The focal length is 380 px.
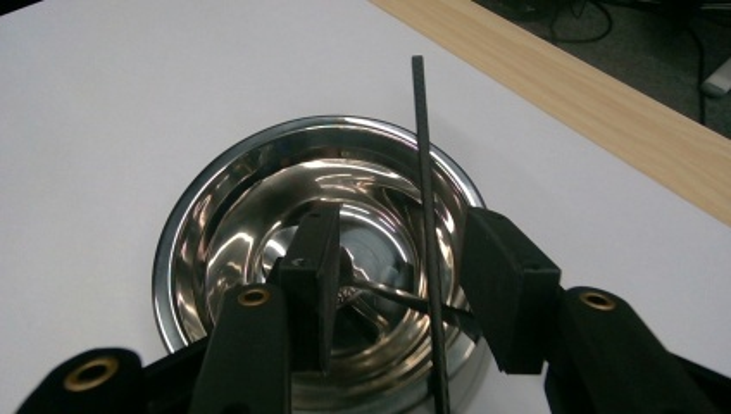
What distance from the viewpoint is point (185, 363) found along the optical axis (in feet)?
0.21

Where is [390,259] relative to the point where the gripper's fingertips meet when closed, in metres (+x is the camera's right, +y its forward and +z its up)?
(0.004, 0.077, -0.020)

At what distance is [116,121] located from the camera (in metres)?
0.26

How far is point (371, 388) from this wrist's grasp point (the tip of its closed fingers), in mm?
61

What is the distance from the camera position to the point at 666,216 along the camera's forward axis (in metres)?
0.22

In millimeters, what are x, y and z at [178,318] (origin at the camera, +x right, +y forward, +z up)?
(-70, 140, -42)

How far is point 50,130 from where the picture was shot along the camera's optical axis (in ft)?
0.84

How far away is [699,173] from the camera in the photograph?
259 mm

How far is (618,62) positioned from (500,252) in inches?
63.46

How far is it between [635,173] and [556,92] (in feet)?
0.33

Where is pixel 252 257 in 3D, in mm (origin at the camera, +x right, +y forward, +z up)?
(-56, 187, -26)

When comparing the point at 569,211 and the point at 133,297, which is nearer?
the point at 133,297

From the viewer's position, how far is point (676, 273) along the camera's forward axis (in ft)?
0.65

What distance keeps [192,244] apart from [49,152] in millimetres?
166

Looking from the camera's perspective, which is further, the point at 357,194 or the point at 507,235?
the point at 357,194

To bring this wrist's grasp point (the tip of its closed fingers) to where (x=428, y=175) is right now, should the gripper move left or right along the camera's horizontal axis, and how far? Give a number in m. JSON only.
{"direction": "right", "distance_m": 0.020}

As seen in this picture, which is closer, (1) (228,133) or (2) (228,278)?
(2) (228,278)

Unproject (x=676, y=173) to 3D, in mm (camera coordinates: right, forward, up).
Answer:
(217, 259, 23)

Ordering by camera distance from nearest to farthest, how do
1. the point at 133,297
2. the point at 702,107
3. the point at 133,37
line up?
the point at 133,297
the point at 133,37
the point at 702,107

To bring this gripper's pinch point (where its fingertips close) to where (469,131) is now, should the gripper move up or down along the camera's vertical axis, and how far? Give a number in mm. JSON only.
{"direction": "up", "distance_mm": 57}

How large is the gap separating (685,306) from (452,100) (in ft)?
0.58

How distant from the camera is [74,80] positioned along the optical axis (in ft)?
0.92

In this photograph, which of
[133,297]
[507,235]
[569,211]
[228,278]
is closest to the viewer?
[507,235]

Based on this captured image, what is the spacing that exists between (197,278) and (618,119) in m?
0.31

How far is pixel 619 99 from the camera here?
296mm

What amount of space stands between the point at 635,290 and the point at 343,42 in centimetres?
25.8

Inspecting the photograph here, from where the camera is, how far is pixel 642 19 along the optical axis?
1.45 metres
